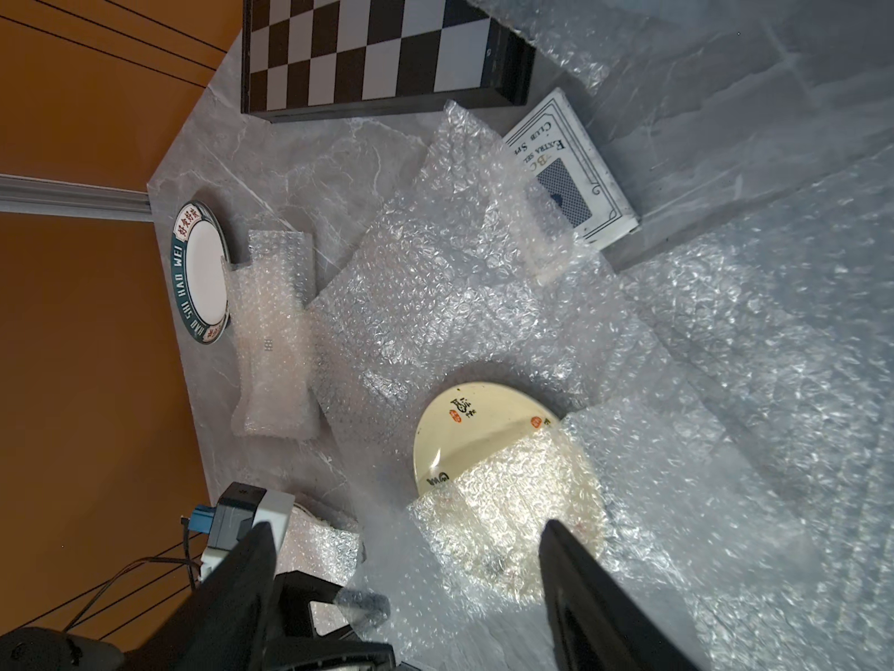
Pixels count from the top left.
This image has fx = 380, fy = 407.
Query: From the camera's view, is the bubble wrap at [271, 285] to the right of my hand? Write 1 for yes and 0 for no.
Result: 0
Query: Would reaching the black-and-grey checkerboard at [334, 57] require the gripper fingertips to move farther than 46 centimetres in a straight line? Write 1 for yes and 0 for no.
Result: 0
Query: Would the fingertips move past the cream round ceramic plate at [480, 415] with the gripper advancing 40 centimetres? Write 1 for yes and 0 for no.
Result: 1
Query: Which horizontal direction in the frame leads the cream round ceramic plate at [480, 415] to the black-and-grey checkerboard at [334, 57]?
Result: Left.
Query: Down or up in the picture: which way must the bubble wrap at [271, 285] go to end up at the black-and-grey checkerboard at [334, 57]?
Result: Up.
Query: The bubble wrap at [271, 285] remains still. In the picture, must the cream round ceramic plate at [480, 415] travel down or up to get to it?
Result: Up.
